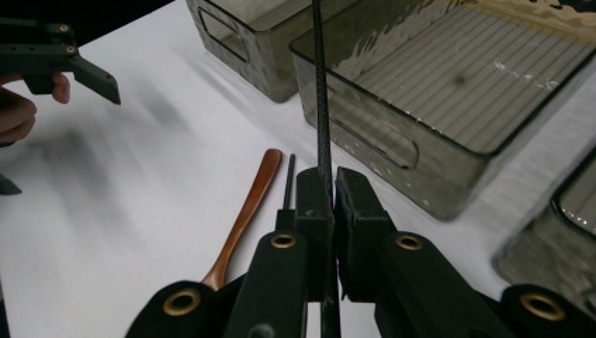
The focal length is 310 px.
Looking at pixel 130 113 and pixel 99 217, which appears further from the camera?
pixel 130 113

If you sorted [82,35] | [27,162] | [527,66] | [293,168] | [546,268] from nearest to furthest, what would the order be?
[546,268]
[293,168]
[527,66]
[27,162]
[82,35]

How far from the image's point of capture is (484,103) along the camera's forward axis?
0.26 meters

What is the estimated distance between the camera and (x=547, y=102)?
0.16 meters

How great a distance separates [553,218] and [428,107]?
157mm

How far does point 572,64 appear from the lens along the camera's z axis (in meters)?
0.27

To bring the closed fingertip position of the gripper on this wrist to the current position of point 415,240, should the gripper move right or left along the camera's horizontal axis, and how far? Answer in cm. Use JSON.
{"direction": "right", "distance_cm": 1.8}

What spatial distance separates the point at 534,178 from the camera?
0.21m

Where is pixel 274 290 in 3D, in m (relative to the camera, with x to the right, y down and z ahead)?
(-0.004, 0.021, 0.054)

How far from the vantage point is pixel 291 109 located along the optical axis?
291 mm

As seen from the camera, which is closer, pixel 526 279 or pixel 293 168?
pixel 526 279

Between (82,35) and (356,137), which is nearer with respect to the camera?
(356,137)

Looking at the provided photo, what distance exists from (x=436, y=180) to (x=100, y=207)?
0.871ft

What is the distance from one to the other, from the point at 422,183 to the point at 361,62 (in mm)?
150

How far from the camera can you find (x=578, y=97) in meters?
0.25

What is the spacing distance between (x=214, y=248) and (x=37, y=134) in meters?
0.27

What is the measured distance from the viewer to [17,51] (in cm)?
21.6

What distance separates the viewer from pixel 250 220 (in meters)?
0.23

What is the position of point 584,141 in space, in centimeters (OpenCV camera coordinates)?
(21.2, -2.0, 22.5)

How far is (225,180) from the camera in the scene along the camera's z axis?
0.839 feet

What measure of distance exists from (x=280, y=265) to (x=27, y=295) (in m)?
0.27

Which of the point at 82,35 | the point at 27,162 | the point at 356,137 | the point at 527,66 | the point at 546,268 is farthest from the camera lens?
the point at 82,35

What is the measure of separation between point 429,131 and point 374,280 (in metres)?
0.11

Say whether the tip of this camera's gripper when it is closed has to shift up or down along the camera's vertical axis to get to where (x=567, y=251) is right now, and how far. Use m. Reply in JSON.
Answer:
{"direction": "down", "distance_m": 0.029}

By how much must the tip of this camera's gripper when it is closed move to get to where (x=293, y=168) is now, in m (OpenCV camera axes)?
(-0.012, -0.007, 0.138)

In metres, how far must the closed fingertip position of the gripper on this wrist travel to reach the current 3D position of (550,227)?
0.10

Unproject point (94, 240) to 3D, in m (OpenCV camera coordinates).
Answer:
(-0.162, 0.057, 0.243)
